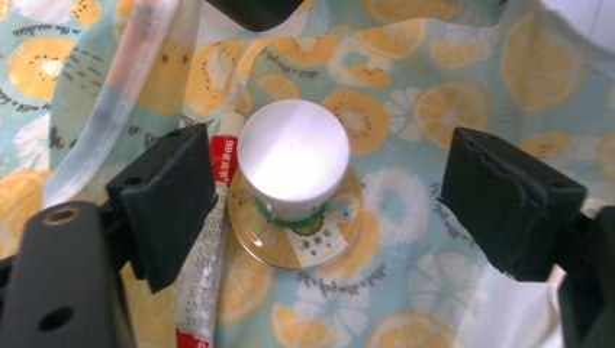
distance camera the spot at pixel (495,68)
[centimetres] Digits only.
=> 19.1
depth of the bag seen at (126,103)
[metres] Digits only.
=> 0.076
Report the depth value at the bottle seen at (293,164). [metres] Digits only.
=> 0.112
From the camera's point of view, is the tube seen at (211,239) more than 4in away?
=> yes
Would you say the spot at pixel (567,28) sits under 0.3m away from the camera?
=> yes
